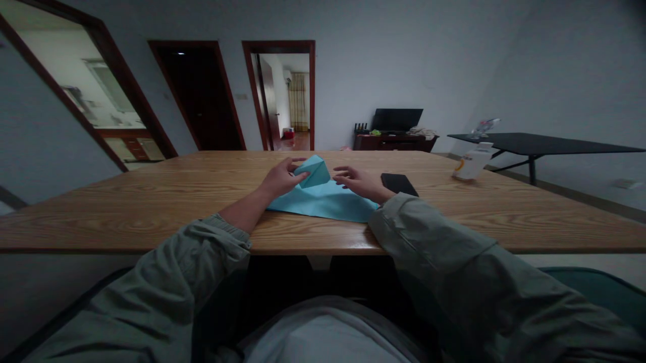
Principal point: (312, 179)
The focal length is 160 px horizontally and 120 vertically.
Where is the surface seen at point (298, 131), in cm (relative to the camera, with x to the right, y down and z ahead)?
(-46.8, -216.2, 533.9)

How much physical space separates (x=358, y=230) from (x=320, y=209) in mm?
101

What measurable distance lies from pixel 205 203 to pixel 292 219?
230 millimetres

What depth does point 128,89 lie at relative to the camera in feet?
5.187

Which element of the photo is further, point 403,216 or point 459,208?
point 459,208

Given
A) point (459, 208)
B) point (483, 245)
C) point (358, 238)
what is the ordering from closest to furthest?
point (483, 245) → point (358, 238) → point (459, 208)

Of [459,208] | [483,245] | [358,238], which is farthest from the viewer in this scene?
[459,208]

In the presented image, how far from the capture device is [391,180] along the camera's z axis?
48.7 centimetres

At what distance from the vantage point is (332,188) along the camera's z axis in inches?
18.11

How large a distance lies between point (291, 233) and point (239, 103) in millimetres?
2677

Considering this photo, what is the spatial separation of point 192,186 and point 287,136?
144.74 inches

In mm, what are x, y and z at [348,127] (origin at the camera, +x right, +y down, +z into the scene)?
(569, -1075, 2458)

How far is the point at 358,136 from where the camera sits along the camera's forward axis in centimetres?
236.1

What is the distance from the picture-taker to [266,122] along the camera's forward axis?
2.450 metres

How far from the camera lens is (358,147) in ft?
7.914

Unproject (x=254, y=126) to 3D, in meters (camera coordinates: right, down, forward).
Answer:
(-0.901, -1.074, 2.429)

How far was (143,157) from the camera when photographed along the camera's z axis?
2359mm

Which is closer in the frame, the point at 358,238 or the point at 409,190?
the point at 358,238

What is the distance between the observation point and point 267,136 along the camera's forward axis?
2.573m

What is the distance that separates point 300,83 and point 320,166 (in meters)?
5.499

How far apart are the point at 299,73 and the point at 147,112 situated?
14.101ft

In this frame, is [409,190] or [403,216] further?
[409,190]

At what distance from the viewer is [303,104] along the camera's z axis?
498.3 centimetres
